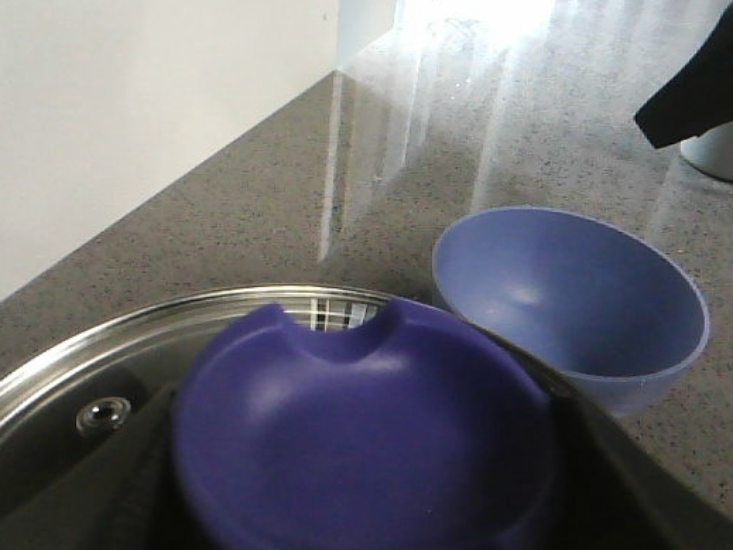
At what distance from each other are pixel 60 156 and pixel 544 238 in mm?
297

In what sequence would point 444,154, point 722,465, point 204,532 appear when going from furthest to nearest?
point 444,154 > point 722,465 > point 204,532

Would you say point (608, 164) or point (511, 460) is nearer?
point (511, 460)

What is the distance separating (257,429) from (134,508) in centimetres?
2.1

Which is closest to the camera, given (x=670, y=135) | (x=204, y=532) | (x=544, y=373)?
(x=204, y=532)

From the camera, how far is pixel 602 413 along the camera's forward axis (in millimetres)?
99

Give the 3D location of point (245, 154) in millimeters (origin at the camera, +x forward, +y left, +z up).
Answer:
(580, 102, 101)

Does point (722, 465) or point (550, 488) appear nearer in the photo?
point (550, 488)

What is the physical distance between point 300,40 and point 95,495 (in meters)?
0.626

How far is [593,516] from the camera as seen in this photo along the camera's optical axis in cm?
9.1

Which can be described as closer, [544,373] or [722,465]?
[544,373]

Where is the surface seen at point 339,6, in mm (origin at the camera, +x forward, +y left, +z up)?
(708, 28, 277)

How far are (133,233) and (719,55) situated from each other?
1.196ft

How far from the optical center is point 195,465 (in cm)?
9.1

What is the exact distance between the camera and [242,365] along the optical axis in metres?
0.103

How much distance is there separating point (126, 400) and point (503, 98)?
2.109ft

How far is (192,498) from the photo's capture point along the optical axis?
3.46 inches

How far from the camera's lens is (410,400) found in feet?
0.346

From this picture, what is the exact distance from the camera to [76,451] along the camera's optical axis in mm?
167

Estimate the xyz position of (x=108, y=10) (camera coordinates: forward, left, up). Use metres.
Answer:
(0.409, 0.152, 0.156)

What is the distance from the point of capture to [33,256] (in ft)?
1.388

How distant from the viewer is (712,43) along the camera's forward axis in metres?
0.297
